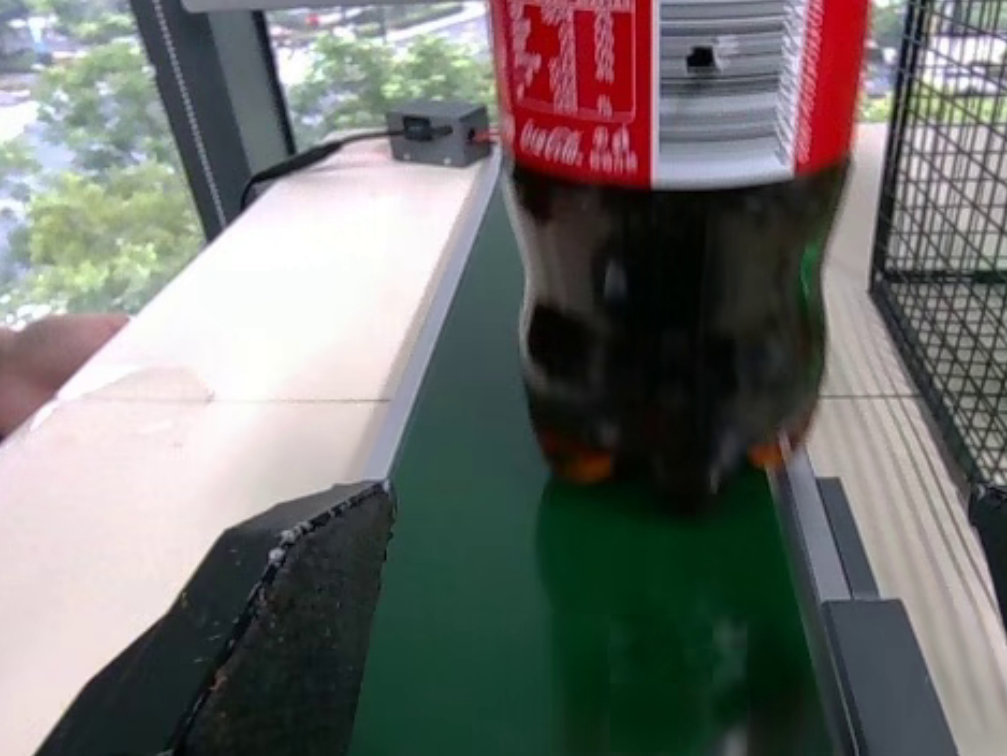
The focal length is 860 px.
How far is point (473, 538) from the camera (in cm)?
16.5
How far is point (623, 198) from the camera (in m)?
0.141
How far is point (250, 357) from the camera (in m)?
0.374
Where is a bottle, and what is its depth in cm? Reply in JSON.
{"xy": [679, 67], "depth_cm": 12.6}
